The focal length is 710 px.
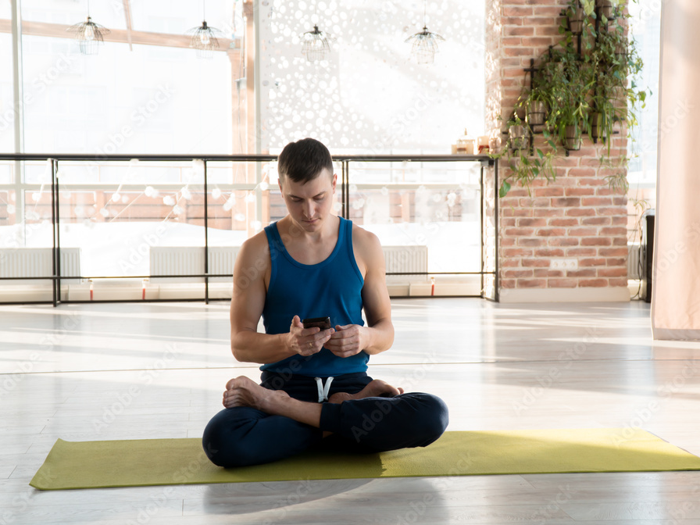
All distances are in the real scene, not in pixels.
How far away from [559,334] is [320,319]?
2510mm

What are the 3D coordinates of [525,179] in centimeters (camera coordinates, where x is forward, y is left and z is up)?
(527, -129, 61)

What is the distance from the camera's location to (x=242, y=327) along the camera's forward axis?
1.80m

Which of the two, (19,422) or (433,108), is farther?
(433,108)

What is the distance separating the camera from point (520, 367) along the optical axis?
9.72 feet

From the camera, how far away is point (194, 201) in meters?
5.32

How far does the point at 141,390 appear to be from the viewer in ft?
8.45

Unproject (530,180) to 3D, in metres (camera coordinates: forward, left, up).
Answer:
(5.29, -1.33, 0.60)

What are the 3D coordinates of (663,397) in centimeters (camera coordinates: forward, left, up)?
(243, -106, -46)

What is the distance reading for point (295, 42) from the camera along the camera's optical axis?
577 cm

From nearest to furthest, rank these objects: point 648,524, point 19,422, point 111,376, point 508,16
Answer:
point 648,524, point 19,422, point 111,376, point 508,16

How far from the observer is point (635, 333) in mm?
3788

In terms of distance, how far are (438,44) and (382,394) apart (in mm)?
4678

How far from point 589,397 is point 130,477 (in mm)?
1559

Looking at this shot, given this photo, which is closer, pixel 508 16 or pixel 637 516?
pixel 637 516

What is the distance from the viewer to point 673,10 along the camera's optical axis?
11.5 ft

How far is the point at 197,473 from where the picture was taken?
65.3 inches

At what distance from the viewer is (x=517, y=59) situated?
5226mm

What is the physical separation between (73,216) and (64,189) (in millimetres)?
215

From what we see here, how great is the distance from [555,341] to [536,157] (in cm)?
206

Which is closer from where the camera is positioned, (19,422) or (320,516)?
(320,516)

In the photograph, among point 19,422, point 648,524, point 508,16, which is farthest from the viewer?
point 508,16

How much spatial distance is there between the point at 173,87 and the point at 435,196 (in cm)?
228
